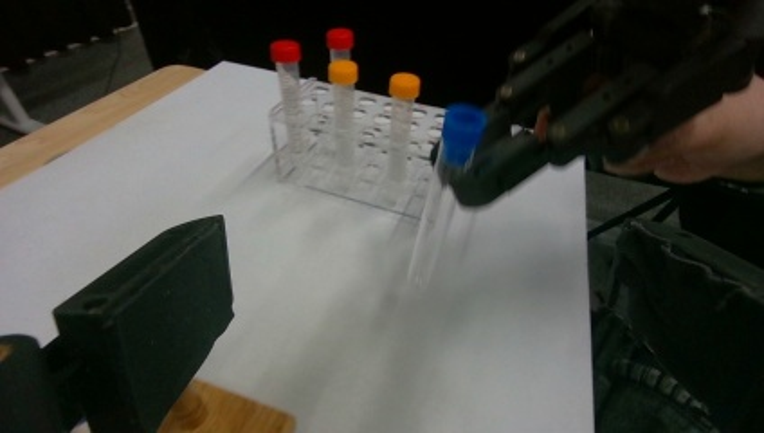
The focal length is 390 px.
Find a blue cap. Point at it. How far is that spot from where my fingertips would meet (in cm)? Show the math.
Where the fingertips would meet: at (415, 243), depth ~ 11.4 cm
Blue cap: at (465, 121), depth ~ 15.4 cm
Ahead = object depth - fingertip depth = 15.4 - 11.4 = 4.0 cm
Right of the fingertips ~ 2.3 cm
Down from the fingertips ~ -4.5 cm
Straight-line distance = sqrt(ahead**2 + right**2 + down**2) = sqrt(4.0**2 + 2.3**2 + (-4.5)**2) = 6.4 cm
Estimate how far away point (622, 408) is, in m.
0.28
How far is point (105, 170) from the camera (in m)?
0.37
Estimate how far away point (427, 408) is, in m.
0.23
